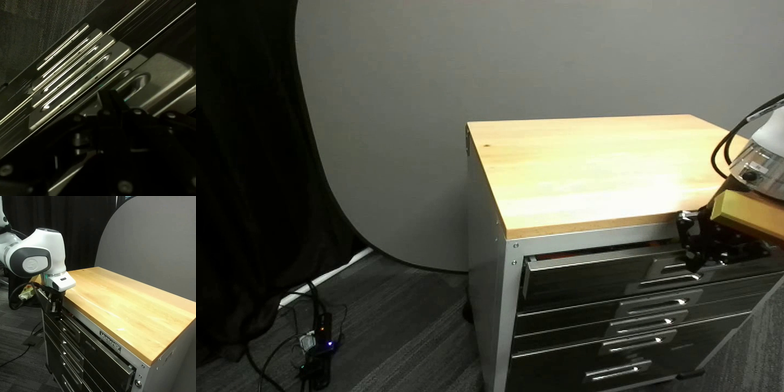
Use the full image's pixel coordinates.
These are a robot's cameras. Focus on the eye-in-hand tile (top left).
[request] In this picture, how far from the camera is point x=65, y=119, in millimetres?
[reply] About 119 millimetres from the camera.
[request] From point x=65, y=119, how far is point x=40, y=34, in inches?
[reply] roughly 36.2 inches
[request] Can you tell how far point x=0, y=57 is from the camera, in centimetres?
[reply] Close to 94.7 centimetres.
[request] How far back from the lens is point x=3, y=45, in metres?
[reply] Around 0.924 metres.
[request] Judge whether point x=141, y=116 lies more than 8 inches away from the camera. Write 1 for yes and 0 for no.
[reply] 0
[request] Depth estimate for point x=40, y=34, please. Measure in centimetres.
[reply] The depth is 94.2 centimetres.
